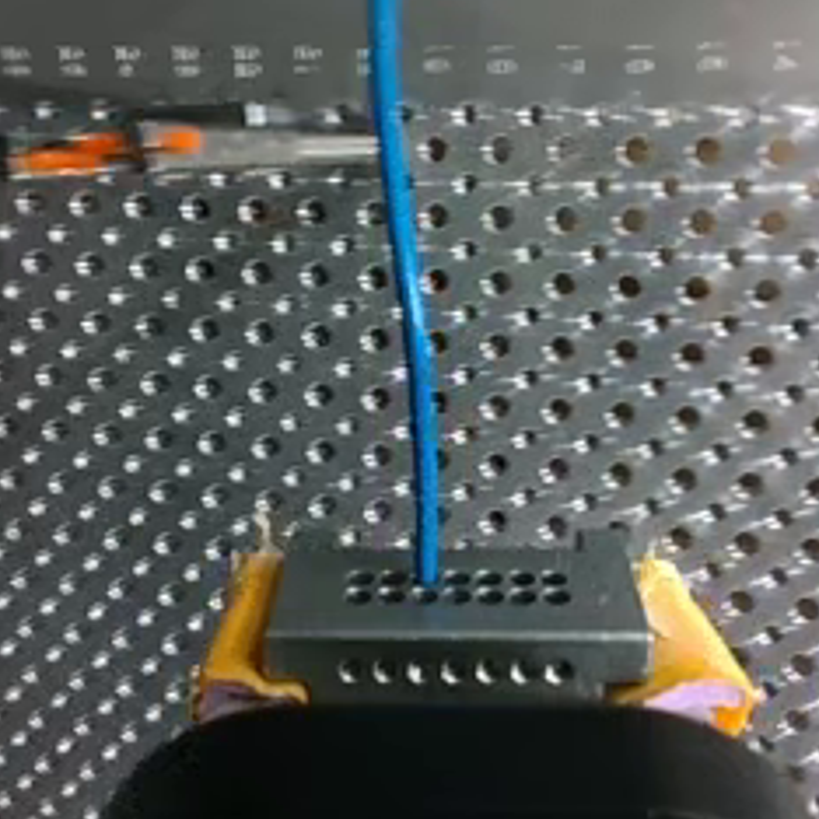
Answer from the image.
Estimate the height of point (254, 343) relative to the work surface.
About 0.0 cm
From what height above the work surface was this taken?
About 32.5 cm
